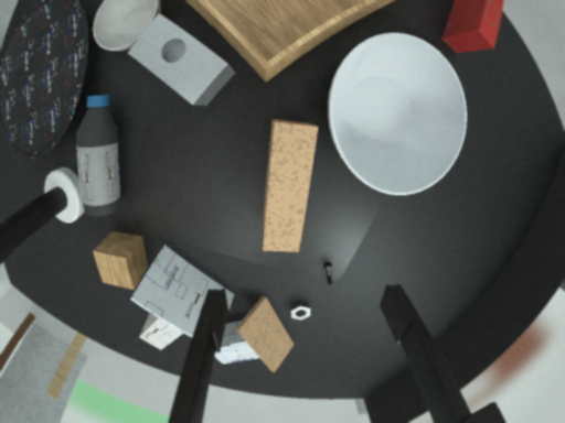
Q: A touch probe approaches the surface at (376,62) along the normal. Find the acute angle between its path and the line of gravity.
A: 52°
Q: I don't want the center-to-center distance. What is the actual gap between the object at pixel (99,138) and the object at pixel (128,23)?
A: 5.6 cm
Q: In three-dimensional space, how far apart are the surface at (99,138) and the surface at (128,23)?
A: 15.9 cm
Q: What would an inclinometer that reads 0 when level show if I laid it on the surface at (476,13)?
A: 90°
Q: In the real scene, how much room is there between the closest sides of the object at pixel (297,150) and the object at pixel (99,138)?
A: 19.5 cm
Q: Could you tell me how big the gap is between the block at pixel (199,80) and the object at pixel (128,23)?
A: 1.4 cm
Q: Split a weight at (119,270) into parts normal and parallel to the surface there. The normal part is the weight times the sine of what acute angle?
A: 90°
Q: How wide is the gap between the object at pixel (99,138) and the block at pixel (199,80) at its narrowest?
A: 6.2 cm
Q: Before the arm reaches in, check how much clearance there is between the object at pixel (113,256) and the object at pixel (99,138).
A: 5.6 cm
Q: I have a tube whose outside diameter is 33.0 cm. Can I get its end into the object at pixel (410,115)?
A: No
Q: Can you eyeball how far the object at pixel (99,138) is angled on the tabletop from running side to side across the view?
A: 80°
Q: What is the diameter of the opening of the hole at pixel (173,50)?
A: 2.6 cm
